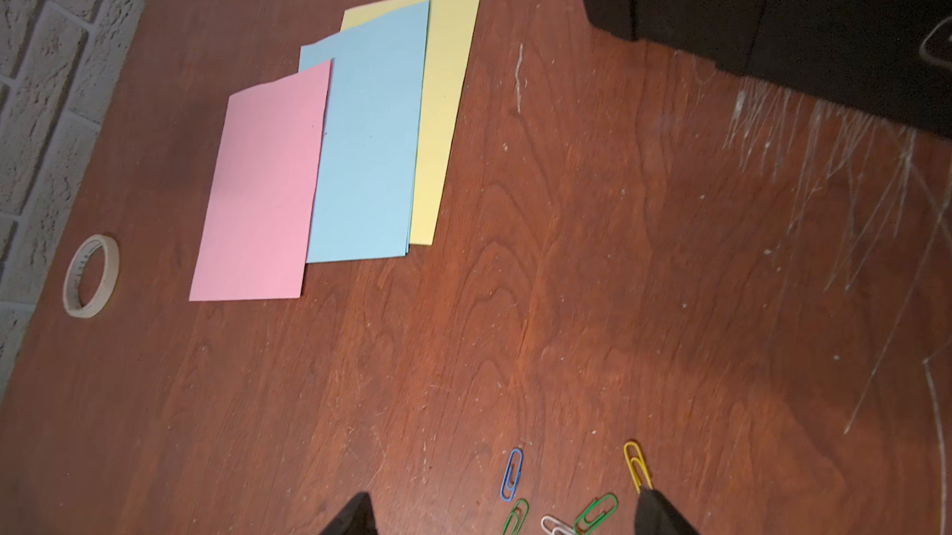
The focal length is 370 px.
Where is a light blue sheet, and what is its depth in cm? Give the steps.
Position in the image: (364, 191)
Edge pixels: (345, 259), (365, 23)
Size in pixels = sqrt((365 - 345)**2 + (259 - 23)**2) = 237 px
Actual size ~ 20.2 cm
Depth = focal length * actual size / size in pixels = 370 * 20.2 / 237 = 31.5 cm
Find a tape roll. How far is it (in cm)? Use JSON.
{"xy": [78, 310], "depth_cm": 41.1}
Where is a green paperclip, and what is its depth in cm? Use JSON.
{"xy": [514, 516], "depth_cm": 21.3}
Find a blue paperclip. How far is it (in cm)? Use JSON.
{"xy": [511, 479], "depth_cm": 21.8}
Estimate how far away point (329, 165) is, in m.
0.315
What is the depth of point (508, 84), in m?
0.263
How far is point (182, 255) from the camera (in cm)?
37.3
